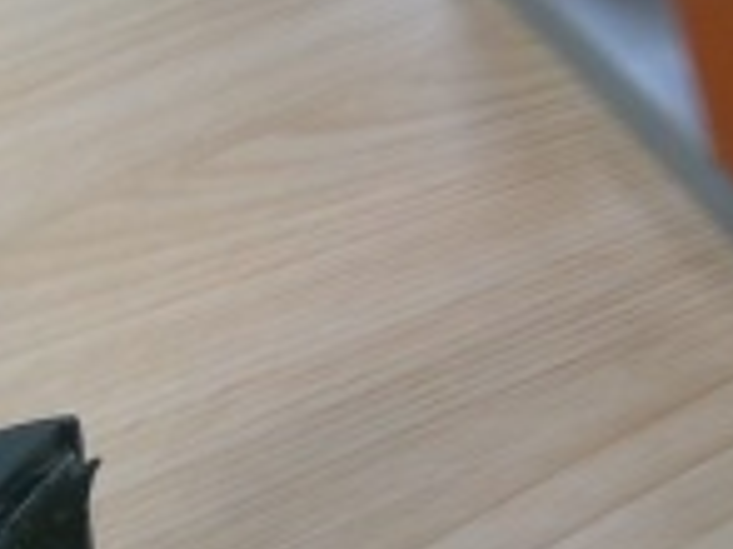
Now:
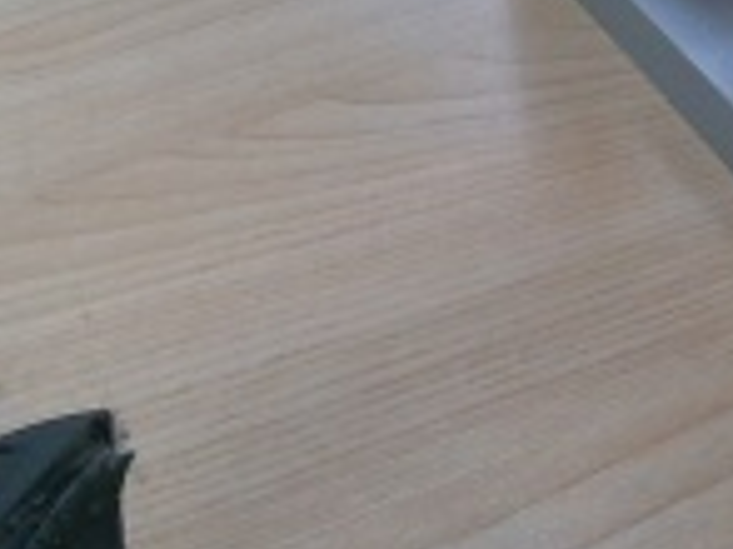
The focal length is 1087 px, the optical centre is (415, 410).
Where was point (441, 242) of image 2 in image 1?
[384, 265]
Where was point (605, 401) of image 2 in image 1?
[545, 413]
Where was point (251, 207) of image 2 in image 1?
[201, 242]
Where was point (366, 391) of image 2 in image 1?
[311, 417]
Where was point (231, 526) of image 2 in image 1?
out of view
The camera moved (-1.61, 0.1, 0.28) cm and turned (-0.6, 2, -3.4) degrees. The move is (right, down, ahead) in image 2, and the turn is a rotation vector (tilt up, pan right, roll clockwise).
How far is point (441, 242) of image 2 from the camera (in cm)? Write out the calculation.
In image 1: (384, 265)
Lens distortion: small
Without the rotation = (384, 265) rotated by (0.6, -2, 3.4) degrees = (355, 250)
Disparity in x = 355 - 441 = -86 px
Pixels from centre = 355 - 415 = -60 px
Depth = (focal length * move right - pixels from centre * move ahead) / disparity = (1087 * (-1.61) - (-60) * 0.28) / (-86) = (-1750.07 - (-16.8)) / (-86) = -1733.27 / (-86) = 20.2 cm
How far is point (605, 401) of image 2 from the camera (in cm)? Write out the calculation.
In image 1: (545, 413)
Lens distortion: small
Without the rotation = (545, 413) rotated by (0.6, -2, 3.4) degrees = (507, 408)
Disparity in x = 507 - 605 = -98 px
Pixels from centre = 507 - 415 = 92 px
Depth = (focal length * move right - pixels from centre * move ahead) / disparity = (1087 * (-1.61) - 92 * 0.28) / (-98) = (-1750.07 - 25.76) / (-98) = -1775.83 / (-98) = 18.1 cm
